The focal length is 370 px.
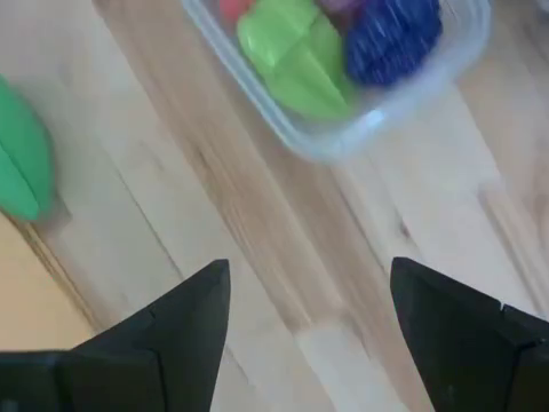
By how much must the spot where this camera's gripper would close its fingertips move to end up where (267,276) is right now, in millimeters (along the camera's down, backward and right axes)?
(29, -146, -16)

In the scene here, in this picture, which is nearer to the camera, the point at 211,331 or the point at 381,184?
the point at 211,331

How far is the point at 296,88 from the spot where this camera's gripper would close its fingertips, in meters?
0.127

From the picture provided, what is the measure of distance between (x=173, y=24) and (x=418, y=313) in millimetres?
227

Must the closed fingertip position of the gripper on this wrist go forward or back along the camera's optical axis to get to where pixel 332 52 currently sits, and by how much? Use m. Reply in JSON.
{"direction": "forward", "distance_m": 0.093}

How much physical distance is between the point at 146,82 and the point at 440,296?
0.224 meters

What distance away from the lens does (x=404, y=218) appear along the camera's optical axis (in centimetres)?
24.9

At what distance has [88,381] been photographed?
40 mm

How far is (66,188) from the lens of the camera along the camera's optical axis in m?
0.250

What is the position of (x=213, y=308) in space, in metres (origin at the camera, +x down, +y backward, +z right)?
(0.023, -0.085, -0.014)

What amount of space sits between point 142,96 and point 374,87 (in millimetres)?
147

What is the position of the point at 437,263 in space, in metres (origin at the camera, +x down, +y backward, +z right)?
(0.039, -0.252, 0.111)

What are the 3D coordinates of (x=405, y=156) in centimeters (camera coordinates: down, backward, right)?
(-3.3, -24.4, 8.6)

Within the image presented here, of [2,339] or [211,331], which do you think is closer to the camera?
[211,331]

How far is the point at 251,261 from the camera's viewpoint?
0.254 metres

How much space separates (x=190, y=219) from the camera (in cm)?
25.1

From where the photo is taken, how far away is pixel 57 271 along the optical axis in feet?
0.827

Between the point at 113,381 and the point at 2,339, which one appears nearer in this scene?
the point at 113,381

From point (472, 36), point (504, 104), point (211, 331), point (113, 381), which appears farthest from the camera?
point (504, 104)

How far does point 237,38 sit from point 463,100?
0.487 ft

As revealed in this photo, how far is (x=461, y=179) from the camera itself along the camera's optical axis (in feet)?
0.803

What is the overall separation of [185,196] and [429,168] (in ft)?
0.533

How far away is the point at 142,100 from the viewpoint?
0.795ft

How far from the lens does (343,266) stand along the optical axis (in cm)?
25.4

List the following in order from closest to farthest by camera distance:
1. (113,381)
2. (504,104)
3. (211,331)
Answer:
(113,381), (211,331), (504,104)

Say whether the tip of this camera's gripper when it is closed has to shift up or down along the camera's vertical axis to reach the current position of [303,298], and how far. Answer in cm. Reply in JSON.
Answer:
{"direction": "down", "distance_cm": 4.4}

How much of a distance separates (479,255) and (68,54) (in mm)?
303
